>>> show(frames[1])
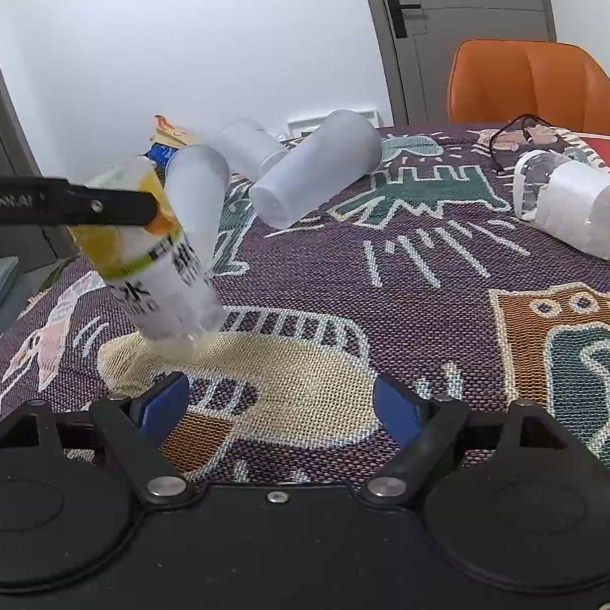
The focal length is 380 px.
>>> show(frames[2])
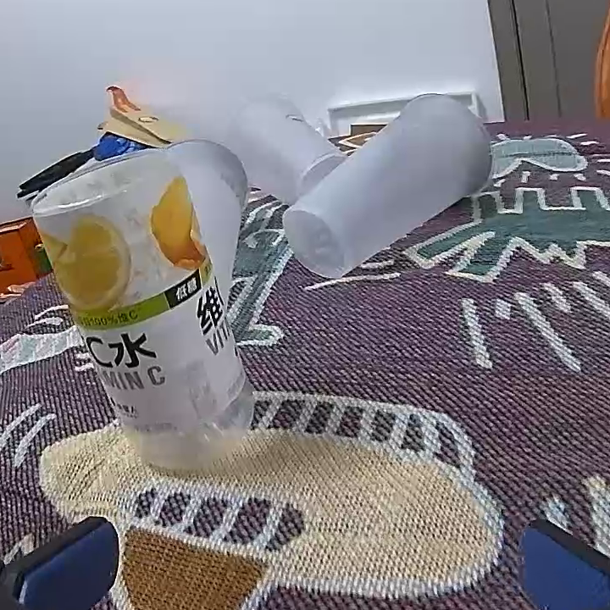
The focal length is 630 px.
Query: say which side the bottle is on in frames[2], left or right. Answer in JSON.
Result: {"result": "left"}
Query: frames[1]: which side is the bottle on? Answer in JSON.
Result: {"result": "left"}
